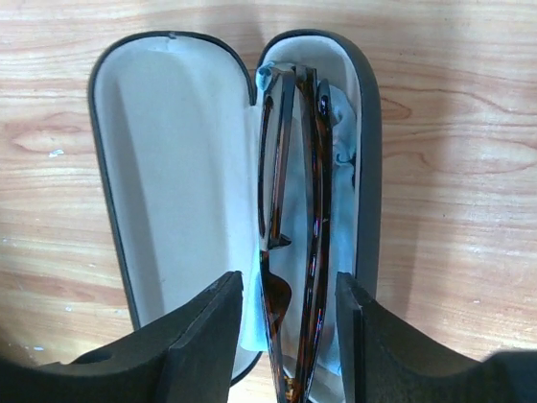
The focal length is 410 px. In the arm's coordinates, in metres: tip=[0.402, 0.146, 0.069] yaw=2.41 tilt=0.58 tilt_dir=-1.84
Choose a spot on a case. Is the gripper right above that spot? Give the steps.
Case: pixel (174, 98)
Going straight down, the gripper lands at: (293, 274)
Error right in the picture ≈ -0.049 m
Error up in the picture ≈ 0.062 m
Picture right, in the arm's axes = (cos(yaw), sin(yaw)) = (cos(2.41), sin(2.41)) = (-0.744, 0.668)
Picture up, in the arm's axes = (-sin(yaw), cos(yaw)) = (-0.668, -0.744)
Move = error right × picture right + error up × picture up = -0.049 × (-0.744, 0.668) + 0.062 × (-0.668, -0.744) = (-0.005, -0.079) m
New position = tip + move = (0.402, 0.146) + (-0.005, -0.079) = (0.397, 0.067) m
Distance to move = √((-0.005)² + (-0.079)²) = 0.079 m
Lined up (within 0.02 m)? 0.079 ≥ 0.02, so no
